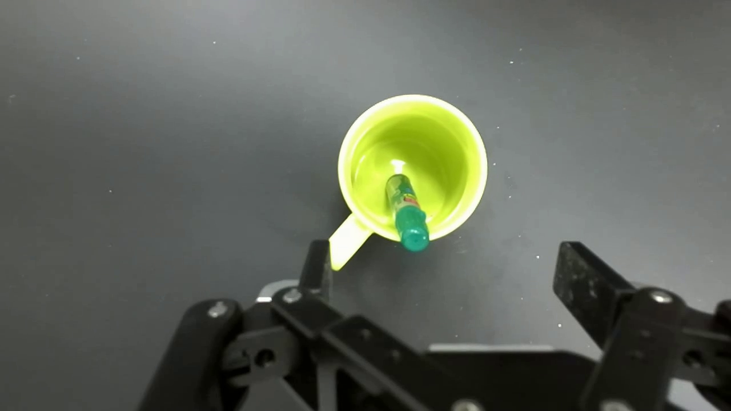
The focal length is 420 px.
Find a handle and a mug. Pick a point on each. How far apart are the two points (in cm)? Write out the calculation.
Handle: pixel (351, 234), depth: about 25.6 cm
Mug: pixel (412, 137), depth: about 32.3 cm
Gap in the image plane: about 8.3 cm
Depth gap = 32.3 - 25.6 = 6.7 cm
Straight-line distance = sqrt(gap in the image plane^2 + depth gap^2) = sqrt(8.3^2 + 6.7^2) = 10.7 cm
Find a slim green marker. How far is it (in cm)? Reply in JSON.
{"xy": [409, 217], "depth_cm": 22.2}
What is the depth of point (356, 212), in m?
0.241
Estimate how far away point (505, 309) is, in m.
0.336
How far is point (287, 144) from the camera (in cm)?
33.9
